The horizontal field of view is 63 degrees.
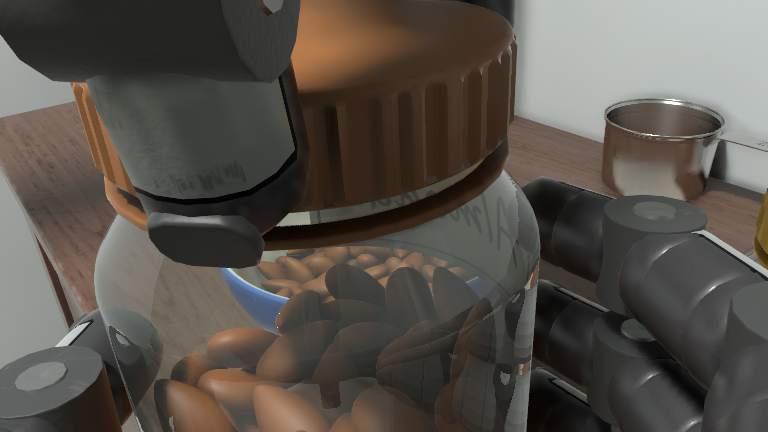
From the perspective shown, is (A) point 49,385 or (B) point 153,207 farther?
(A) point 49,385

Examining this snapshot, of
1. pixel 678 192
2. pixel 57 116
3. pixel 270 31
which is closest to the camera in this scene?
pixel 270 31

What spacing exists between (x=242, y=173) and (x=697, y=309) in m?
0.061

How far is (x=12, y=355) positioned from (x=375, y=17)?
3.472 feet

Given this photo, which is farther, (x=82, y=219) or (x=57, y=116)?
(x=57, y=116)

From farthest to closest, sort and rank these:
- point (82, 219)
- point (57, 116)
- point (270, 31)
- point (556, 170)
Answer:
point (57, 116) → point (556, 170) → point (82, 219) → point (270, 31)

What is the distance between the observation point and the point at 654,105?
48.1 cm

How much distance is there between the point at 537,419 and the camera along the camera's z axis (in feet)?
0.432

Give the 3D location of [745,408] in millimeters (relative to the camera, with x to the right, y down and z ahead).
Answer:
(35, 19, 61)

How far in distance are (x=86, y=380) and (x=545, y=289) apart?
0.283 ft

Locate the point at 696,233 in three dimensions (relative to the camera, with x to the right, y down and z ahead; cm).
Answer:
(4.7, 0.3, 9.5)

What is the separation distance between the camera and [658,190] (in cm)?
43.6

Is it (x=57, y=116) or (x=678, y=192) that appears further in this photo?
(x=57, y=116)

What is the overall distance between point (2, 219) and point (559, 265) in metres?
0.960

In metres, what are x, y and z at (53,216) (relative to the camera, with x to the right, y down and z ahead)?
(-0.248, 0.000, 0.472)

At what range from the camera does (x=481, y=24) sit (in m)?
0.098

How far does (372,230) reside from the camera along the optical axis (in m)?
0.081

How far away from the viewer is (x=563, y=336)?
11.9 centimetres

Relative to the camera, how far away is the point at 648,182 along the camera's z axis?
1.428 ft

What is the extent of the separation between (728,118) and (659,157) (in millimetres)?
75

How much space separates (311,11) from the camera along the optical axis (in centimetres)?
11.4

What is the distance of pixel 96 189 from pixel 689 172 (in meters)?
0.449

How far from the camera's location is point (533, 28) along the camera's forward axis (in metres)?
0.565
